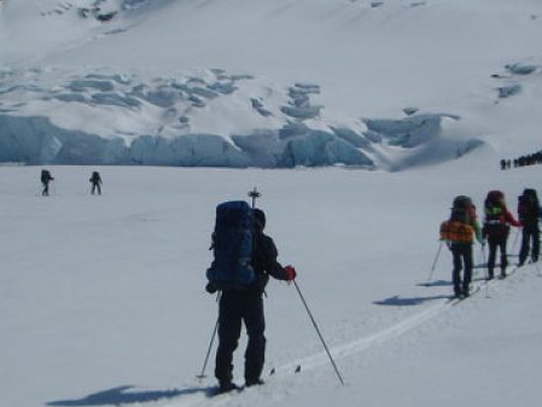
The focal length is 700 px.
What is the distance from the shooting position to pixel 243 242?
215 inches

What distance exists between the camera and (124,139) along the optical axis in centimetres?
5230

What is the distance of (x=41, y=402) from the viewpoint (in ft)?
18.2

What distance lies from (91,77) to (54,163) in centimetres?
1160

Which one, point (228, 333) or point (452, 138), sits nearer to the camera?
point (228, 333)

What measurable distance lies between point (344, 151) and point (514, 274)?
43375 millimetres

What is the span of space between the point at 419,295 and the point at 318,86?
58115 millimetres

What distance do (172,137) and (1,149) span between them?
13462 millimetres

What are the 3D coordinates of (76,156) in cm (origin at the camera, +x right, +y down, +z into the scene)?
(-1439, -349, 5241)

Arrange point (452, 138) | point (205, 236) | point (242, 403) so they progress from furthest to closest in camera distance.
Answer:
point (452, 138) → point (205, 236) → point (242, 403)

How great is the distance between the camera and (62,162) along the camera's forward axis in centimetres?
5322

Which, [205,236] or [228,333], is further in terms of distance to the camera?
[205,236]

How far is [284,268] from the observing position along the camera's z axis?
18.6 feet

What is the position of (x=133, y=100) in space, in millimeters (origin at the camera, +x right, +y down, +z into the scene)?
(-11117, -8306, 57146)

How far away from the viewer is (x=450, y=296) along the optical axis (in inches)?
375

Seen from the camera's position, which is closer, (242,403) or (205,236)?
(242,403)

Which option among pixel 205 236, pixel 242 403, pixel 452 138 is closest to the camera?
pixel 242 403

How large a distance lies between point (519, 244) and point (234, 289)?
10.5 meters

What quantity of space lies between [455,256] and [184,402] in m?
4.93

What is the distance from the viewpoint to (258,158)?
54.8 m

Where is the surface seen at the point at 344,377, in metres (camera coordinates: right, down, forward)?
(0.61, 1.43, 5.72)

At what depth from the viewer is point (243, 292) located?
566 centimetres

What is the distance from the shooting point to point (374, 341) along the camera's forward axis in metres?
7.12
